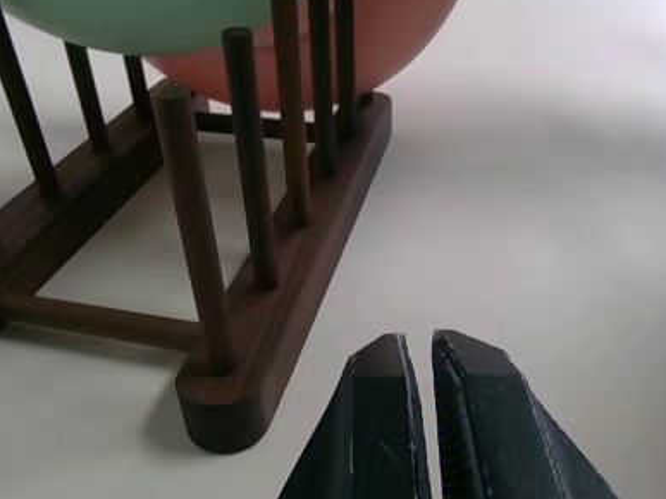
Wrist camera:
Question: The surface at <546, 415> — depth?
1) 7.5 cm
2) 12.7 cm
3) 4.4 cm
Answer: 1) 7.5 cm

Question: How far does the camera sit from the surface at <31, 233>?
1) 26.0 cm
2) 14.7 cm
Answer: 1) 26.0 cm

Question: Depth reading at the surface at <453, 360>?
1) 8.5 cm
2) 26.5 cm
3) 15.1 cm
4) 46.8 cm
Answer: 1) 8.5 cm

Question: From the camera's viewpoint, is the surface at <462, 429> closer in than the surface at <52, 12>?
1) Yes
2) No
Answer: 1) Yes

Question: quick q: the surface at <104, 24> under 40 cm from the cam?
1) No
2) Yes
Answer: 2) Yes

